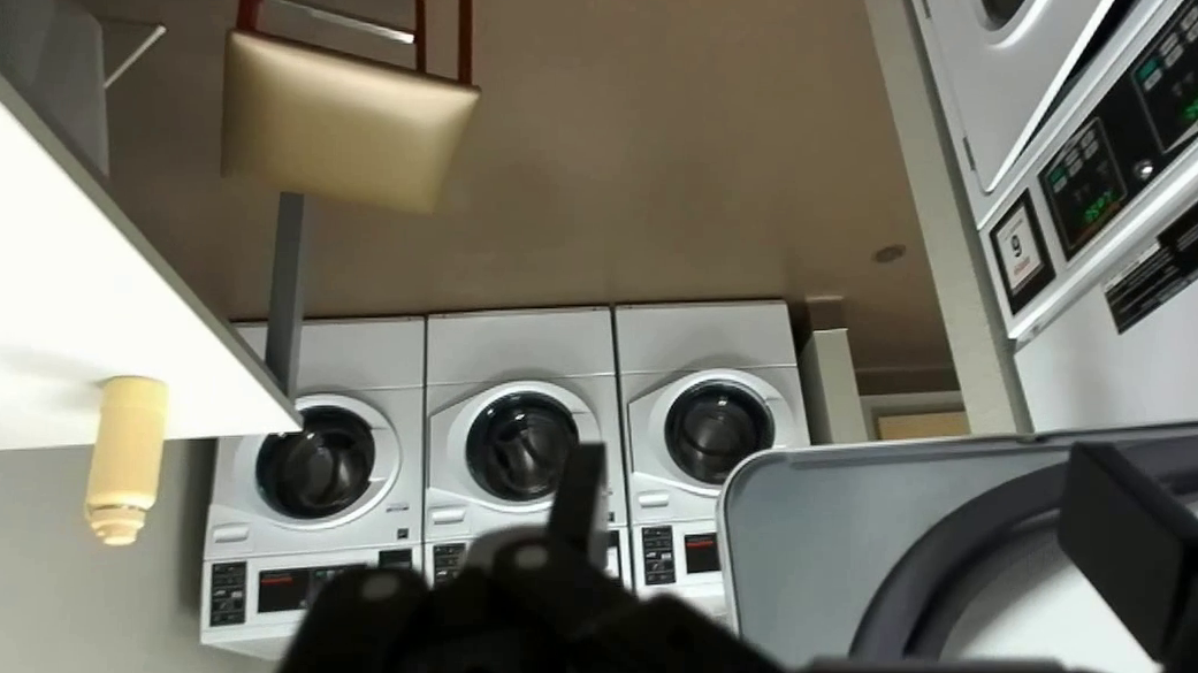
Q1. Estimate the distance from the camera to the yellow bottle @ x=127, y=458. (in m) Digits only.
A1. 1.55

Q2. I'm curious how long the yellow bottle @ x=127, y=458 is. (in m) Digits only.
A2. 0.31

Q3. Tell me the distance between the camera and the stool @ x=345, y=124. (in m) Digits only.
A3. 1.44

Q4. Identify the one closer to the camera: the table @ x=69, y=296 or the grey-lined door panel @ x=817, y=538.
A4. grey-lined door panel

